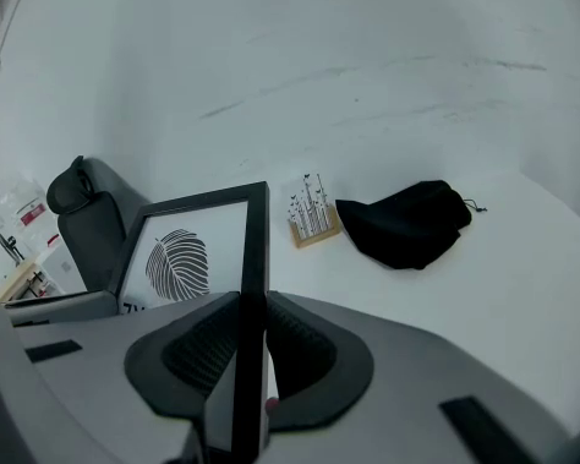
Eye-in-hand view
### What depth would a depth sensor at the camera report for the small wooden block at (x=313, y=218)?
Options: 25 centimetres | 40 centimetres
40 centimetres

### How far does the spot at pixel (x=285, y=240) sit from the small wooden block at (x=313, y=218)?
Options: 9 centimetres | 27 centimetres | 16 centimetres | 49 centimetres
9 centimetres

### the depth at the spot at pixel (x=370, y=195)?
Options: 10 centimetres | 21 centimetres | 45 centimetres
45 centimetres

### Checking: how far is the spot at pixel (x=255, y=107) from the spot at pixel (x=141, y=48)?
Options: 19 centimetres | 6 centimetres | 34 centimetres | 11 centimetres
34 centimetres

